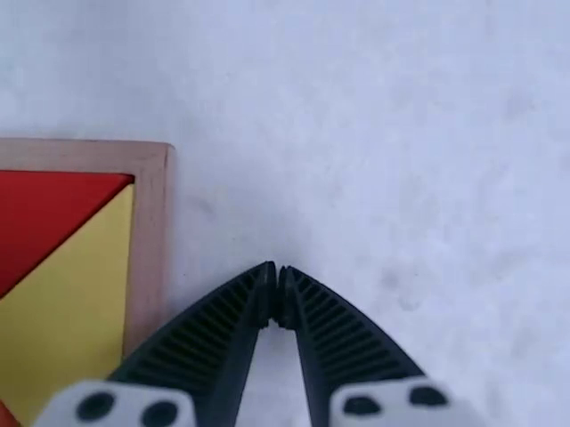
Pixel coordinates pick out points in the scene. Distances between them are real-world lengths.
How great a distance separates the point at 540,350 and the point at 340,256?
0.223ft

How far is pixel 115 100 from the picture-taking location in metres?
0.126

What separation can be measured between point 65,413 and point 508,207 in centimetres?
12.6

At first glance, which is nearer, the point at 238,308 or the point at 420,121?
the point at 238,308

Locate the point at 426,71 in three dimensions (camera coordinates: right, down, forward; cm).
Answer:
(4.2, -4.5, 12.8)

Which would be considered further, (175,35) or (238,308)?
(175,35)

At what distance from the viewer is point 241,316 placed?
0.101 meters

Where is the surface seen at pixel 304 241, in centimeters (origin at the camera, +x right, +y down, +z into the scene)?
(0.3, 0.9, 12.5)

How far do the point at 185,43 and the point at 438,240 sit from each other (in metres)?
0.101

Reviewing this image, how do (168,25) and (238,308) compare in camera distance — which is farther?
(168,25)

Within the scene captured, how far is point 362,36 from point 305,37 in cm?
1.9

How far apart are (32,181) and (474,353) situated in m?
0.142

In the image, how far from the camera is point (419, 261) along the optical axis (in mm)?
125

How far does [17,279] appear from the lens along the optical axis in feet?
0.384

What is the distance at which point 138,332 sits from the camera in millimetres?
118

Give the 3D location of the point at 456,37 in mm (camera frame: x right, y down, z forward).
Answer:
(52, -56, 129)

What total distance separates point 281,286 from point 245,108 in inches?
2.22

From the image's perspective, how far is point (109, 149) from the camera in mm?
119

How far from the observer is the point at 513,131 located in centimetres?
12.8

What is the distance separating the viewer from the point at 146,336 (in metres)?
0.118

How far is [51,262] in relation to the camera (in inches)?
4.62
